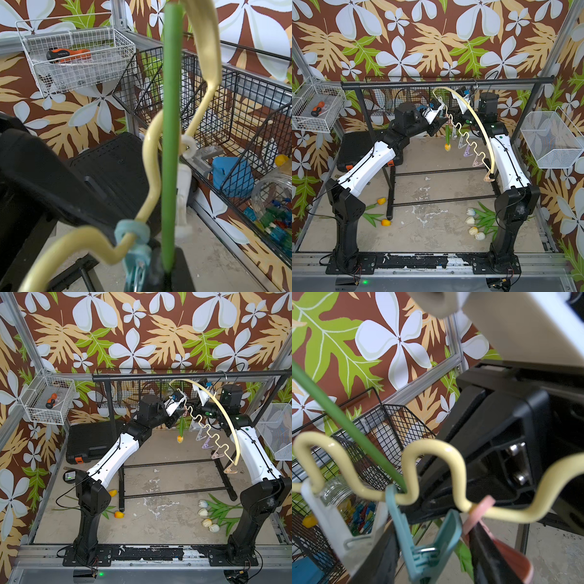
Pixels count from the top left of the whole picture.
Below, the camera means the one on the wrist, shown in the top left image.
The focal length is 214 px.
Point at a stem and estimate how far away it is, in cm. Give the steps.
Pixel: (170, 146)
Edges: (168, 275), (173, 4)
Size in pixels = √((173 − 168)² + (275 − 4)²) = 271 px
Physical size ≈ 8.1 cm
Depth = focal length × physical size ÷ size in pixels = 214 × 8.1 ÷ 271 = 6.4 cm
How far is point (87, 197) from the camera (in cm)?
9.6
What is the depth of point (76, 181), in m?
0.098
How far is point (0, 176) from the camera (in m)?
0.093
